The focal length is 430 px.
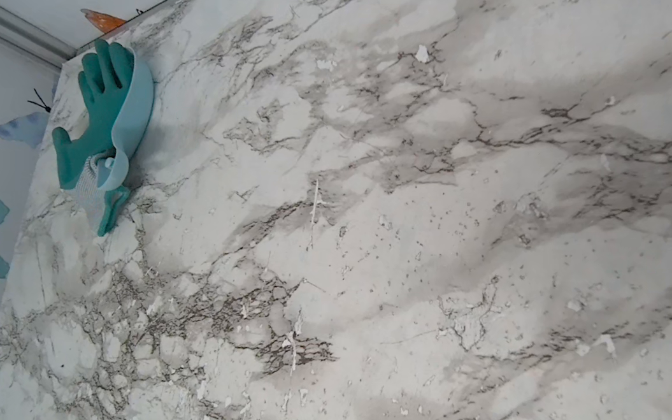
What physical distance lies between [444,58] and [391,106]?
1.67 inches

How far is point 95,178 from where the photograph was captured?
45.5 centimetres

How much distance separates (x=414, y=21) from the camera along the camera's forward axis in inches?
11.62

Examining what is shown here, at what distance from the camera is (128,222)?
18.16 inches

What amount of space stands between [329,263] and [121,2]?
474 millimetres

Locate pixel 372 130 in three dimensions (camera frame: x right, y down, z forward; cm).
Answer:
(2.7, -4.8, 29.1)

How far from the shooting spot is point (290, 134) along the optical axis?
0.344 meters

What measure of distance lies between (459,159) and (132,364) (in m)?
0.326

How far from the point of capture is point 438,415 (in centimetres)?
20.5

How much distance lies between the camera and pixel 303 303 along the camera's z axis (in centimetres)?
28.6

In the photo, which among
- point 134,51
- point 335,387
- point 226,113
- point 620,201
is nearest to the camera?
point 620,201

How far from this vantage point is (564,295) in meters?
0.183

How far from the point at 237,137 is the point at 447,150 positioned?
20.1 centimetres

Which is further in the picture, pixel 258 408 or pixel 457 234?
pixel 258 408

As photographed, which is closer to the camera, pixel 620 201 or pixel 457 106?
pixel 620 201

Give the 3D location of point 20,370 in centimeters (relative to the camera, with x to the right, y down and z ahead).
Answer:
(-34.8, 17.2, 52.7)

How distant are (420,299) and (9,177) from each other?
686 mm

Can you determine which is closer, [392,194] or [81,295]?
[392,194]

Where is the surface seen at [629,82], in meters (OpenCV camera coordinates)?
(0.142, -0.057, 0.194)

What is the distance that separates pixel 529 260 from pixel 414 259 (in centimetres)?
6.6

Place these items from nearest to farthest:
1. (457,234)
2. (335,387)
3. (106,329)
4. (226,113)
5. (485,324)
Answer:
1. (485,324)
2. (457,234)
3. (335,387)
4. (226,113)
5. (106,329)

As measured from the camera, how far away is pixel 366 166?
28.5cm

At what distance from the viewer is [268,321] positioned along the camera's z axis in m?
0.302
